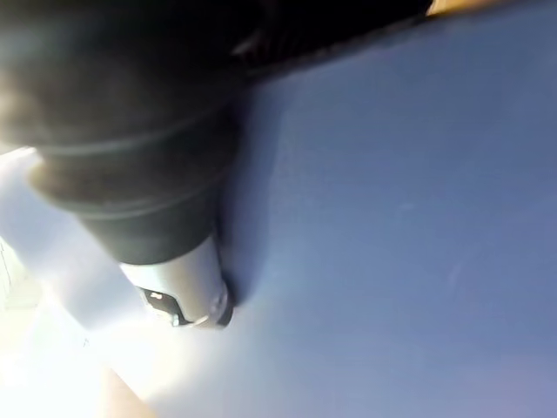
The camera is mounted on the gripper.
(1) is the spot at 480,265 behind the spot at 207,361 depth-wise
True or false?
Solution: False
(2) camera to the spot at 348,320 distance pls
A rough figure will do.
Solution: 8 cm
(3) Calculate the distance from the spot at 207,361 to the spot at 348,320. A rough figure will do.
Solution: 8 cm
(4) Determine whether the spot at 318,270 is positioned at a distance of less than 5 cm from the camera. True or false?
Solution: False
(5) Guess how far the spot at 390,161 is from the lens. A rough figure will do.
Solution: 6 cm
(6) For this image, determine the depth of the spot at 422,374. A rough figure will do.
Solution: 8 cm
